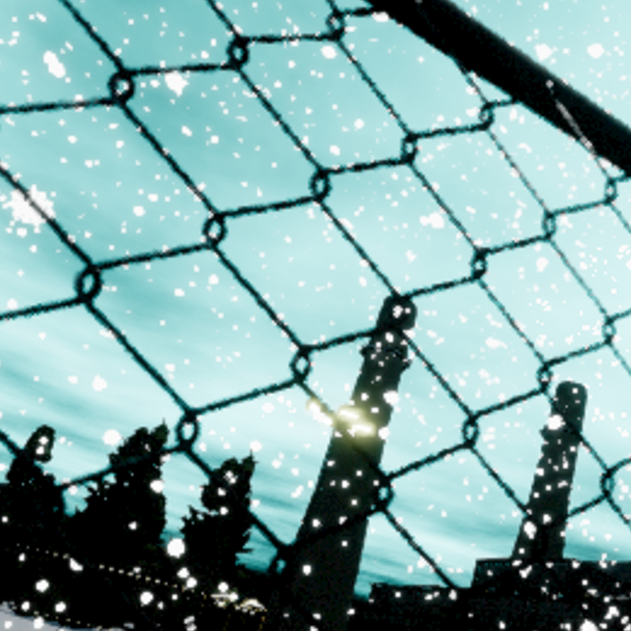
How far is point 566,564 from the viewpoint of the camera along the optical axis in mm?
41688

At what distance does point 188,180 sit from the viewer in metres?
0.58

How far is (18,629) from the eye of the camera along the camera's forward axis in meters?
37.6

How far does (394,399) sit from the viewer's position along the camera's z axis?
947 cm

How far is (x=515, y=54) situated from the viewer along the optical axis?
0.73 meters

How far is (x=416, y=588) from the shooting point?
51202mm

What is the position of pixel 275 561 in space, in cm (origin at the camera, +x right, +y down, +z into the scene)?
(-2, 17, 52)

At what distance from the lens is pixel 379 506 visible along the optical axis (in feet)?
1.83

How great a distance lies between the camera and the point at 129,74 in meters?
0.59

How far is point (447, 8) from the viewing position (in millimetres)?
714
